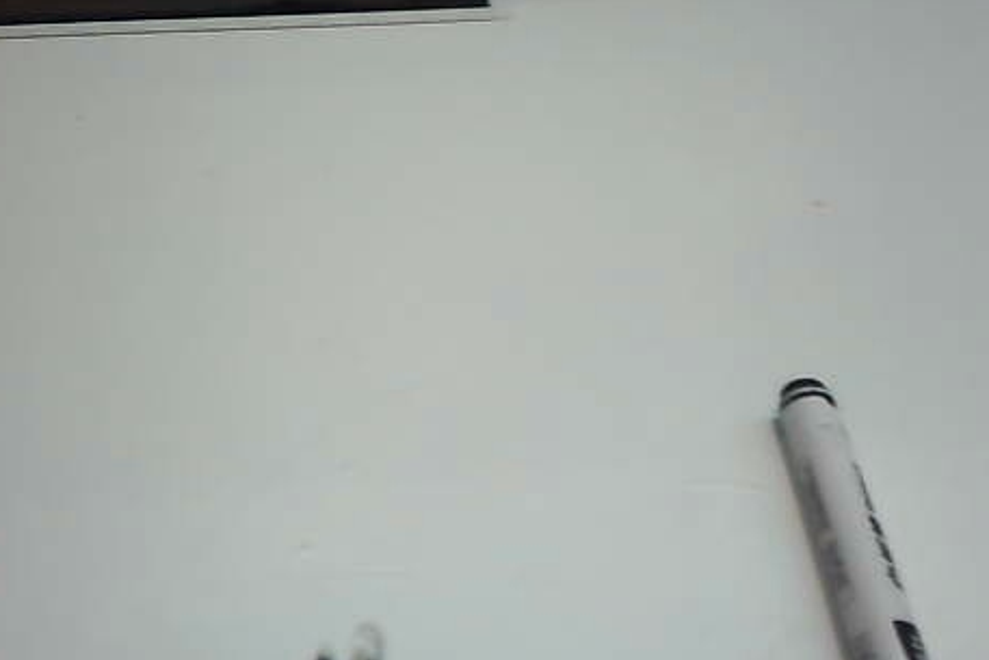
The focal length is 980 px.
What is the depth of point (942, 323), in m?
0.32
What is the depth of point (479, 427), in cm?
28.7
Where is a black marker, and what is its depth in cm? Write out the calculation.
Location: (881, 639)
Opposite edges: (837, 618), (904, 595)
Apparent span = √((904 - 837)² + (618 - 595)²) = 71 px
Real span ≈ 1.5 cm
Depth = focal length × real span / apparent span = 980 × 1.5 / 71 = 20.7 cm
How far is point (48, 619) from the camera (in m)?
0.24
